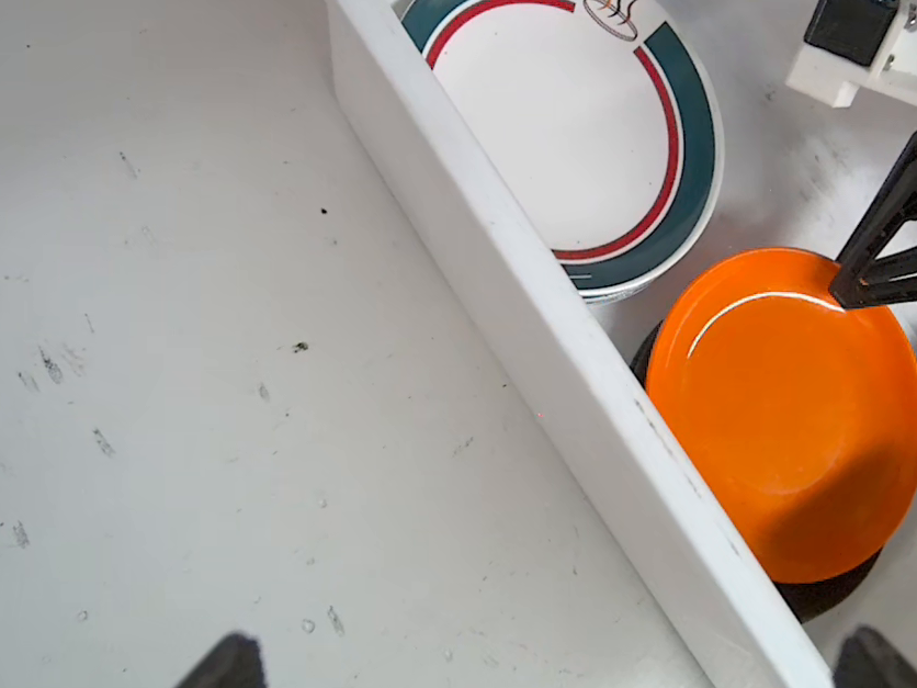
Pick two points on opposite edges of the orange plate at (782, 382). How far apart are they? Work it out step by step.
Physical size: about 15.1 cm
Edge pixels: (713, 267), (890, 535)
Size in the image = sqrt((890 - 713)^2 + (535 - 267)^2) = 321 px
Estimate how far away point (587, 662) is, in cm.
33.5
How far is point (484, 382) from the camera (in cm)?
36.0
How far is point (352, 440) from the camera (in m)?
0.331
